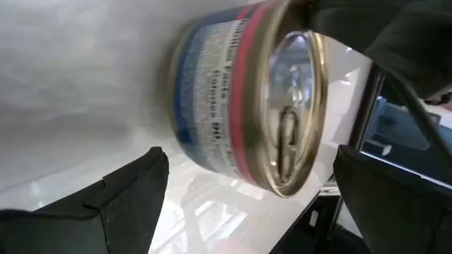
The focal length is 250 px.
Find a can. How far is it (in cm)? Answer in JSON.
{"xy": [249, 81], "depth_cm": 9.2}
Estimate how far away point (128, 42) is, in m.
0.104
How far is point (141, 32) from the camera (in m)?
0.108
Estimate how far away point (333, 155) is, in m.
0.504
